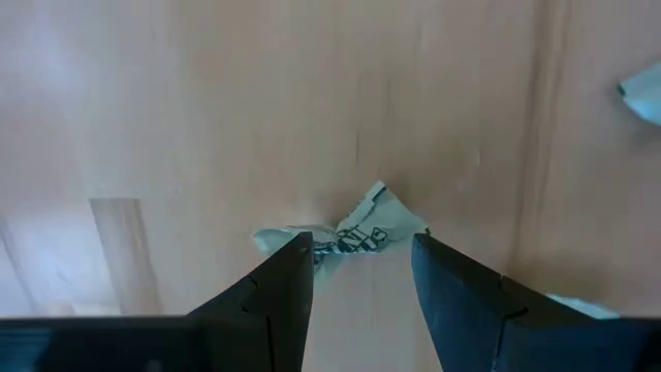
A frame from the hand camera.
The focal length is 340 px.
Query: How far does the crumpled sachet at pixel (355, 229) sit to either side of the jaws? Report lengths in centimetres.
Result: left by 0.3 cm
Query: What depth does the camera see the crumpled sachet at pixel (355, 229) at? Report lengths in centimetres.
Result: 11.3 cm
